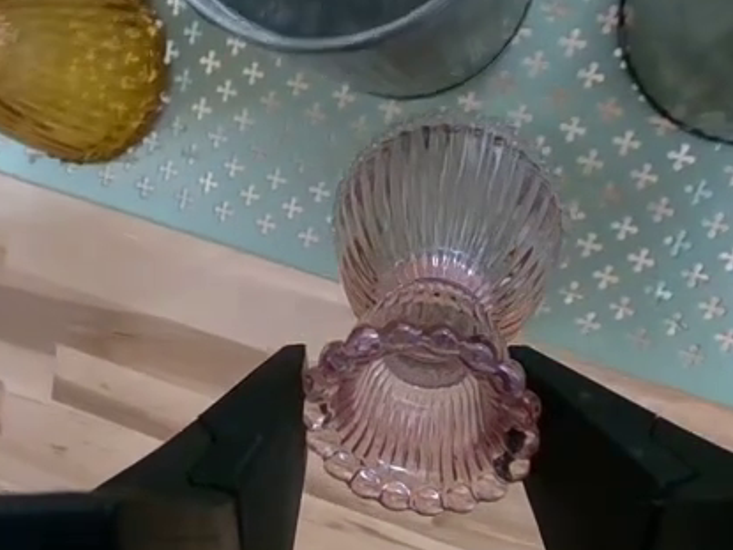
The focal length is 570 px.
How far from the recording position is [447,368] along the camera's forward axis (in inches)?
3.52

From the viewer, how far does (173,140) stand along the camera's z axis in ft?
0.651

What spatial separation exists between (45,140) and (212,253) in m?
0.172

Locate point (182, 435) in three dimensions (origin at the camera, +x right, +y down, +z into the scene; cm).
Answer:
(-2.2, 2.0, 7.0)

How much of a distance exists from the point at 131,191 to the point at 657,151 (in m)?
0.175

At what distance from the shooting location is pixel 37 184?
21.8cm

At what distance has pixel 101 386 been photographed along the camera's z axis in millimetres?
394

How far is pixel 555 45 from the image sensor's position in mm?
169

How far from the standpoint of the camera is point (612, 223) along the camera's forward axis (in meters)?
0.174

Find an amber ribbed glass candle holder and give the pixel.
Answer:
[52,57]

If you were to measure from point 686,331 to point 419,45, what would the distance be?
0.120 metres

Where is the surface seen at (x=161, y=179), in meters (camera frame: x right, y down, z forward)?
(-0.073, -0.034, 0.203)

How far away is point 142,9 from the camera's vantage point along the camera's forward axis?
0.190 metres

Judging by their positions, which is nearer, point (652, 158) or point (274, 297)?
point (652, 158)

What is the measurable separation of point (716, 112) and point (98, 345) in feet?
1.232

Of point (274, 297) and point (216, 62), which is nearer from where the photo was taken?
point (216, 62)

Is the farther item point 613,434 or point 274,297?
point 274,297

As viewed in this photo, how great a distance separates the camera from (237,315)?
360 mm
